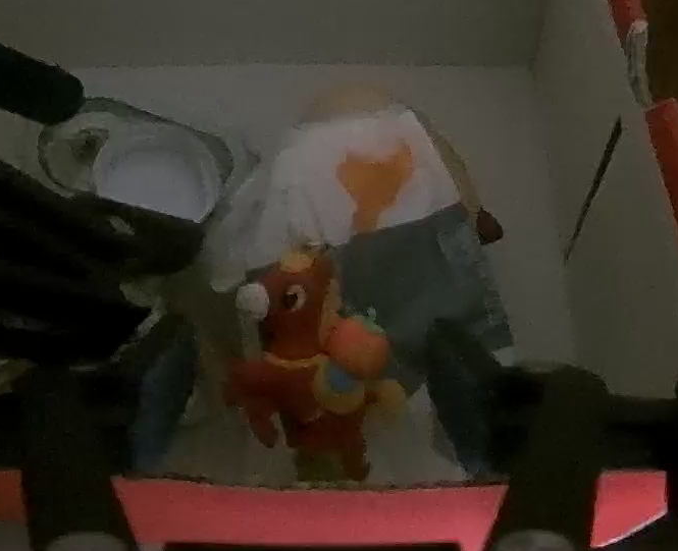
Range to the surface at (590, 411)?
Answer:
9.0 centimeters.
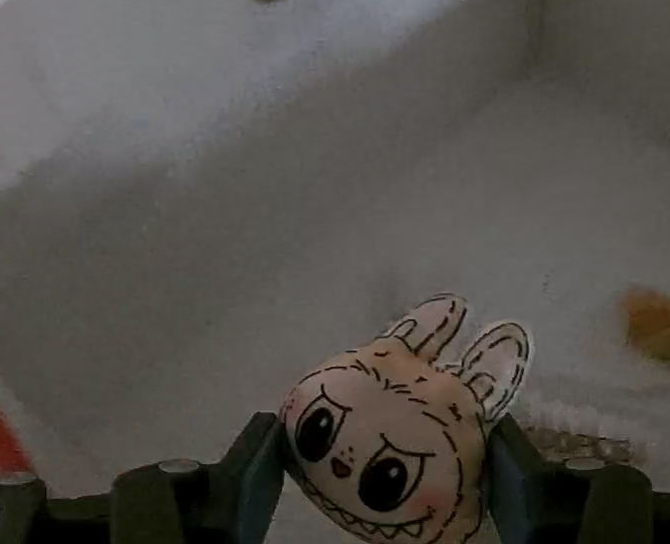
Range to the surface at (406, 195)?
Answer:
31.1 centimeters.
